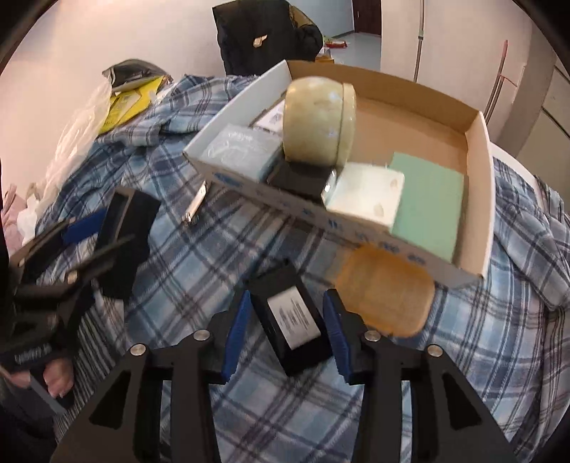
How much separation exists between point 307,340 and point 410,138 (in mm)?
201

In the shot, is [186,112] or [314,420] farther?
[186,112]

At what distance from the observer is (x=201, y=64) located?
126.2 cm

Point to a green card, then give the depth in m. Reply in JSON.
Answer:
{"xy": [429, 203], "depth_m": 0.138}

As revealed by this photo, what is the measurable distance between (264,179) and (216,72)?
77.03 inches

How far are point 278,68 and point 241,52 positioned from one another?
1.239 m

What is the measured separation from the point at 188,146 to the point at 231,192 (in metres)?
0.058

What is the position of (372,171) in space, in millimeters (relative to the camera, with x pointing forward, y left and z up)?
(140, -62, 46)

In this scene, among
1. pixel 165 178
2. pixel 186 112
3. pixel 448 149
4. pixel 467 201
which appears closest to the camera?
pixel 467 201

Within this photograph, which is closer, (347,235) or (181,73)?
(347,235)

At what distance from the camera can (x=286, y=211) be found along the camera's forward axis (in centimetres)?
16.1

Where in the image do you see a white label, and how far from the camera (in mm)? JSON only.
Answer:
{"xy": [292, 317], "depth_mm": 113}

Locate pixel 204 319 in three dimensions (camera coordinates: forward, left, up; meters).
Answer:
(0.142, 0.057, -0.058)

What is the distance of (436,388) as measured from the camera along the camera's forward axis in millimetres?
44

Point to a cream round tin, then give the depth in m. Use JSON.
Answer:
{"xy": [319, 123], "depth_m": 0.123}

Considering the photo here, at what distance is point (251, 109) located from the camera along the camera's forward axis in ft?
0.681

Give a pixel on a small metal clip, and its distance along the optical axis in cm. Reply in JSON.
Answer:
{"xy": [194, 205], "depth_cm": 18.3}

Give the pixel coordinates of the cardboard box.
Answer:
[481, 192]

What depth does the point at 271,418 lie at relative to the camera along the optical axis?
106mm

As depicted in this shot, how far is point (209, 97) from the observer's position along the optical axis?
0.798 ft

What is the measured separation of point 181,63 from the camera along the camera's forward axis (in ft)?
3.698

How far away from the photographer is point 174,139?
0.244m
